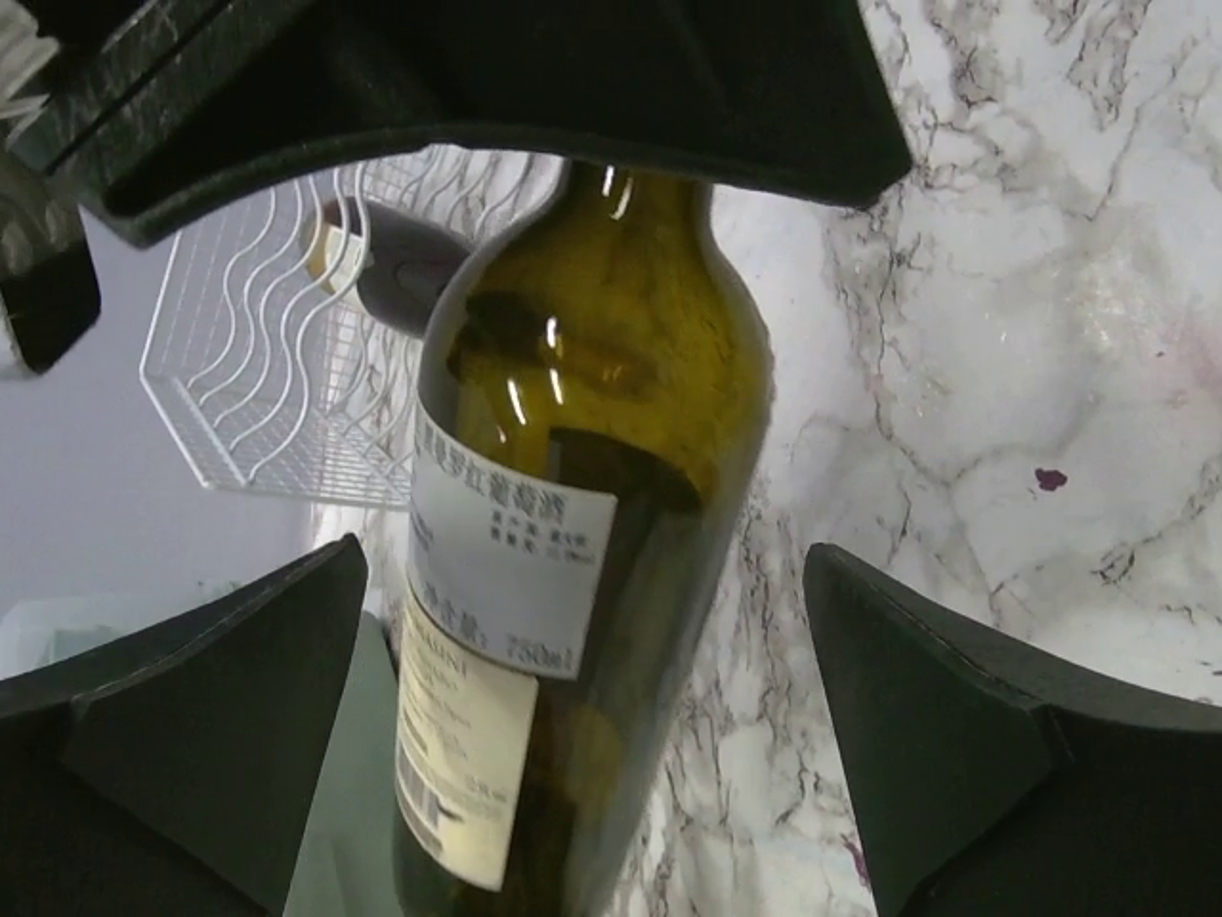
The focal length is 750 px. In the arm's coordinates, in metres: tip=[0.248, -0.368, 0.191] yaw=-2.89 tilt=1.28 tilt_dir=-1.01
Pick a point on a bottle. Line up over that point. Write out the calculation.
Bottle: at (596, 383)
Where the gripper would land: (583, 562)
Offset right in the picture ≈ 0.022 m
Offset up in the picture ≈ 0.026 m
Picture right, in the arm's axes = (cos(yaw), sin(yaw)) = (cos(-2.89), sin(-2.89)) = (-0.969, -0.249)
Picture up, in the arm's axes = (-sin(yaw), cos(yaw)) = (0.249, -0.969)
Move = offset right × picture right + offset up × picture up = 0.022 × (-0.969, -0.249) + 0.026 × (0.249, -0.969) = (-0.015, -0.031) m
New position = tip + move = (0.248, -0.368) + (-0.015, -0.031) = (0.233, -0.399) m
Length of the move = √((-0.015)² + (-0.031)²) = 0.034 m
Lined up already (within 0.02 m)? 0.034 ≥ 0.02, so no
